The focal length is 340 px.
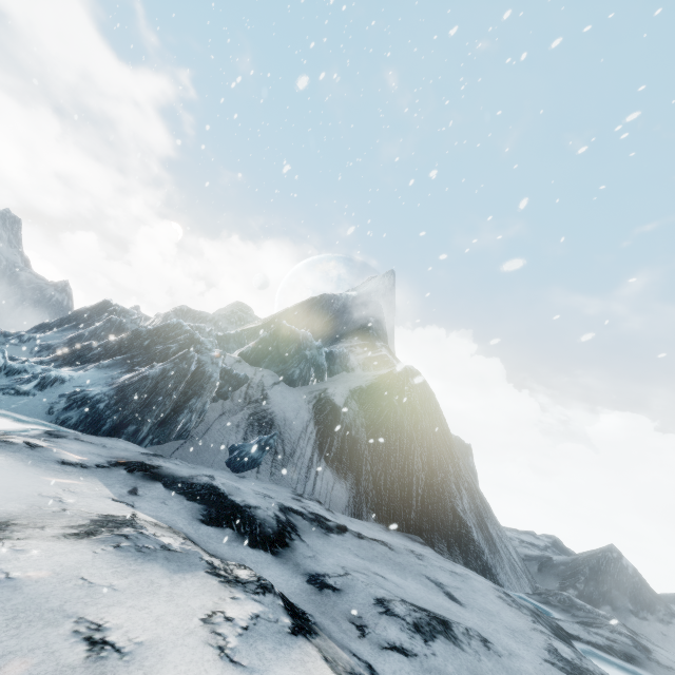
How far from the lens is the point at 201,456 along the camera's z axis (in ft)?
45.3

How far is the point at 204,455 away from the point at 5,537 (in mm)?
11044

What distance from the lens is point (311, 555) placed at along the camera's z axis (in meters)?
7.17

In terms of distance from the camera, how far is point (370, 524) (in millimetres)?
14695

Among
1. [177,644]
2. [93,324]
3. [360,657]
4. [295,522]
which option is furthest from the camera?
[93,324]

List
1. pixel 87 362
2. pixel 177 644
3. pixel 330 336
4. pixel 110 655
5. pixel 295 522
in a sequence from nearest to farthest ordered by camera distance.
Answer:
pixel 110 655 < pixel 177 644 < pixel 295 522 < pixel 87 362 < pixel 330 336

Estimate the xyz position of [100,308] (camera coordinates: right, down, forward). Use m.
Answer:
(-19.63, -2.40, 27.98)

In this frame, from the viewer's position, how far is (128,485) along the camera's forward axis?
23.2 ft

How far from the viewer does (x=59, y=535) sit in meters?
3.80

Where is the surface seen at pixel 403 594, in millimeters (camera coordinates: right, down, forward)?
(1373, 5347, 7027)

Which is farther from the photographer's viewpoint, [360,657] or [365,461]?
[365,461]

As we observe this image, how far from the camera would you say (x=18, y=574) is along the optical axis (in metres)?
2.84

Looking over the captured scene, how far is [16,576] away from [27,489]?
3.41 metres

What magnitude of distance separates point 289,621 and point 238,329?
39808 millimetres

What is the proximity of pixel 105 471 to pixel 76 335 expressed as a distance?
71.0 ft

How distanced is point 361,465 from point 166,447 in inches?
361

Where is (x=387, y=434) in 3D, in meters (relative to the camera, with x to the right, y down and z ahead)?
(2.89, 5.57, 19.48)

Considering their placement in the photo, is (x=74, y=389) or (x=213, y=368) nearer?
(x=74, y=389)

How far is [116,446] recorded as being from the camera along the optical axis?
32.9ft

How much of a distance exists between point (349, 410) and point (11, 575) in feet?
59.4

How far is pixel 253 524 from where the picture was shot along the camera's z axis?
23.4 ft

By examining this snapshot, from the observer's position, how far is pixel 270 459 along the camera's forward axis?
586 inches

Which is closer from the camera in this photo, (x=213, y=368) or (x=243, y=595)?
(x=243, y=595)
